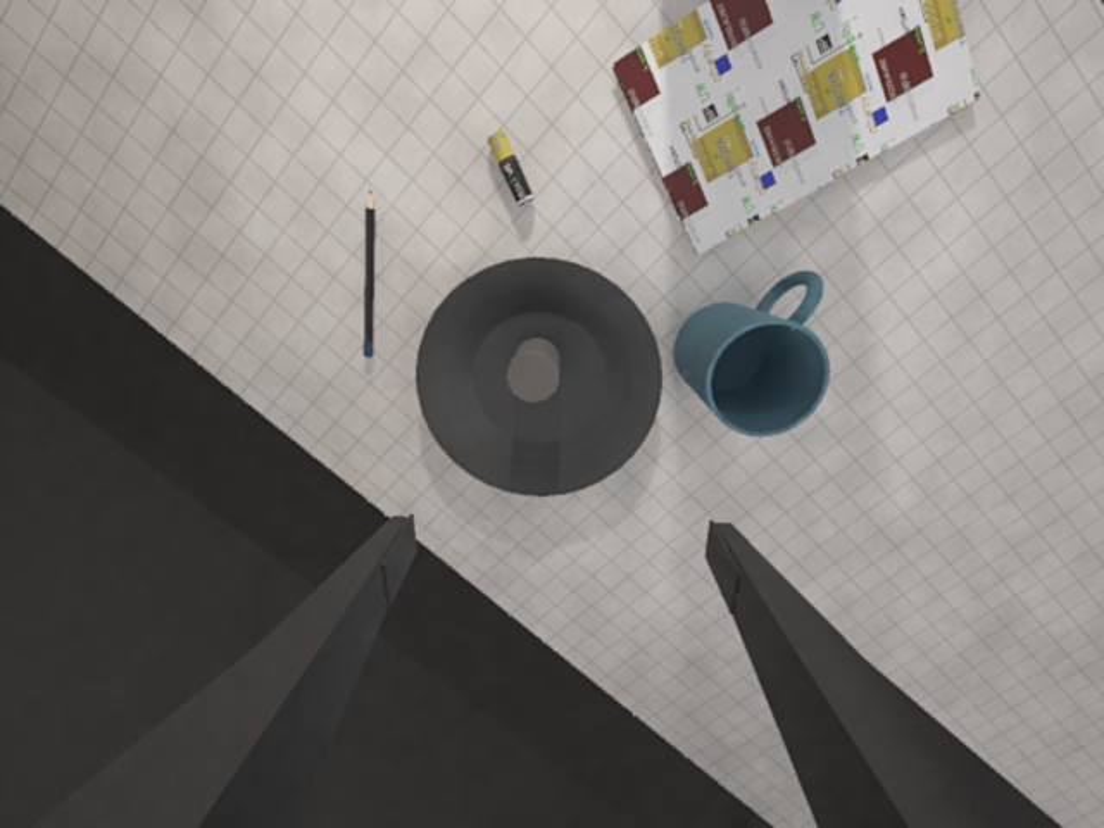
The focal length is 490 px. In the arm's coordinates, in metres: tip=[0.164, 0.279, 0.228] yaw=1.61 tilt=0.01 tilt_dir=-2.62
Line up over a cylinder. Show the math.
Cylinder: pixel (533, 370)
Spot straight below the gripper: (564, 365)
Error right in the picture ≈ -0.022 m
Error up in the picture ≈ 0.009 m
Picture right, in the arm's axes = (cos(yaw), sin(yaw)) = (cos(1.61), sin(1.61)) = (-0.039, 0.999)
Picture up, in the arm's axes = (-sin(yaw), cos(yaw)) = (-0.999, -0.039)
Move = error right × picture right + error up × picture up = -0.022 × (-0.039, 0.999) + 0.009 × (-0.999, -0.039) = (-0.008, -0.022) m
Goal = tip + move = (0.164, 0.279) + (-0.008, -0.022) = (0.156, 0.257) m
Distance to move = √((-0.008)² + (-0.022)²) = 0.023 m
Lined up before moving (within 0.02 m)? 0.023 ≥ 0.02, so no
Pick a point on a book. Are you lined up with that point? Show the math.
Book: pixel (787, 99)
Spot straight below the gripper: (564, 365)
Error right in the picture ≈ 0.153 m
Error up in the picture ≈ 0.194 m
Picture right, in the arm's axes = (cos(yaw), sin(yaw)) = (cos(1.61), sin(1.61)) = (-0.039, 0.999)
Picture up, in the arm's axes = (-sin(yaw), cos(yaw)) = (-0.999, -0.039)
Move = error right × picture right + error up × picture up = 0.153 × (-0.039, 0.999) + 0.194 × (-0.999, -0.039) = (-0.200, 0.145) m
Goal = tip + move = (0.164, 0.279) + (-0.200, 0.145) = (-0.036, 0.424) m
Distance to move = √((-0.200)² + 0.145²) = 0.247 m
Lined up (within 0.02 m)? 0.247 ≥ 0.02, so no
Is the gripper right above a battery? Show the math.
Battery: pixel (511, 168)
Spot straight below the gripper: (564, 365)
Error right in the picture ≈ -0.041 m
Error up in the picture ≈ 0.148 m
Picture right, in the arm's axes = (cos(yaw), sin(yaw)) = (cos(1.61), sin(1.61)) = (-0.039, 0.999)
Picture up, in the arm's axes = (-sin(yaw), cos(yaw)) = (-0.999, -0.039)
Move = error right × picture right + error up × picture up = -0.041 × (-0.039, 0.999) + 0.148 × (-0.999, -0.039) = (-0.146, -0.047) m
Goal = tip + move = (0.164, 0.279) + (-0.146, -0.047) = (0.018, 0.232) m
Distance to move = √((-0.146)² + (-0.047)²) = 0.153 m
Lined up (within 0.02 m)? 0.153 ≥ 0.02, so no
